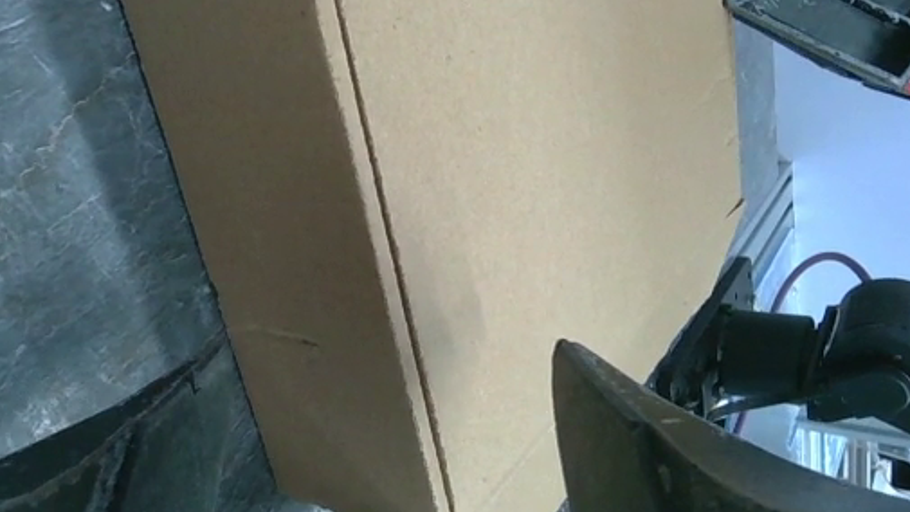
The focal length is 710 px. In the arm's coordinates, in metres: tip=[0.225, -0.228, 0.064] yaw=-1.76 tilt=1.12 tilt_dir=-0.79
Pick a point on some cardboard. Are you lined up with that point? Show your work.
Cardboard: pixel (438, 58)
Spot straight below the gripper: (347, 355)
Error right in the image ~ 0.015 m
Error up in the image ~ 0.065 m
Image right, in the arm's axes = (cos(yaw), sin(yaw)) = (cos(-1.76), sin(-1.76)) = (-0.188, -0.982)
Image up, in the arm's axes = (-sin(yaw), cos(yaw)) = (0.982, -0.188)
Move = error right * image right + error up * image up = 0.015 * (-0.188, -0.982) + 0.065 * (0.982, -0.188) = (0.061, -0.027) m
Goal = tip + move = (0.225, -0.228) + (0.061, -0.027) = (0.286, -0.255) m
Distance to move = sqrt(0.061**2 + (-0.027)**2) = 0.067 m
Lined up (within 0.02 m)? 0.067 >= 0.02, so no
